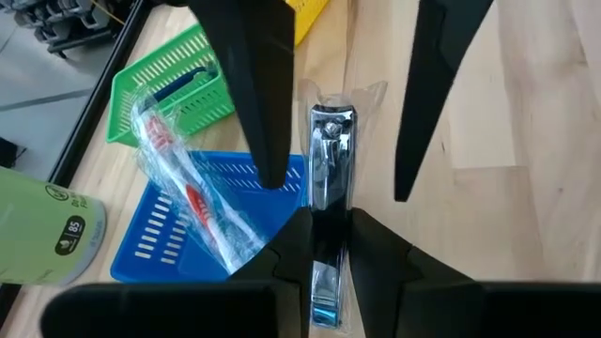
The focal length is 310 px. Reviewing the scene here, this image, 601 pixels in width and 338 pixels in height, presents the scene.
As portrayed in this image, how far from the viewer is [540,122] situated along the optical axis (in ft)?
0.703

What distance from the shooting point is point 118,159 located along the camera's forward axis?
0.399 meters

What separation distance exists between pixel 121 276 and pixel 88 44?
11.597 feet

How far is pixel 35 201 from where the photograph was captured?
0.952 feet

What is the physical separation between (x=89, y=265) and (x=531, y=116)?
0.444m

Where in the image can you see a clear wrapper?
(331,161)

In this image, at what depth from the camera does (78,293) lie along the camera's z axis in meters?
0.035

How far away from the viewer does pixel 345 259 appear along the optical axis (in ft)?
0.338

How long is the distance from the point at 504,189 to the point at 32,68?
4.400 metres

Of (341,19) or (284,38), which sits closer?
(284,38)

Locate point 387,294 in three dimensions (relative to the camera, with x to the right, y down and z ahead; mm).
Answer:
(18, 26, 65)

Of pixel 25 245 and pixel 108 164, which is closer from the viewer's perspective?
pixel 25 245

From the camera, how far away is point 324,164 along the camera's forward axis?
0.308 feet

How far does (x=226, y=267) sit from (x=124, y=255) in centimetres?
9.5

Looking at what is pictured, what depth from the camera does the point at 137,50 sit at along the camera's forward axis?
0.512 metres

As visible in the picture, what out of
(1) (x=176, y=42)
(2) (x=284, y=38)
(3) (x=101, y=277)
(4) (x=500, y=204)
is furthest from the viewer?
(1) (x=176, y=42)

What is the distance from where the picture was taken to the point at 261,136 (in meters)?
0.097

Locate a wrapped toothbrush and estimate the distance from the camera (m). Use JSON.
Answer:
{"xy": [192, 203], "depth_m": 0.225}

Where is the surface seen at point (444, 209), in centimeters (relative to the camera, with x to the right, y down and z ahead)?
(10.1, 2.7, 21.5)
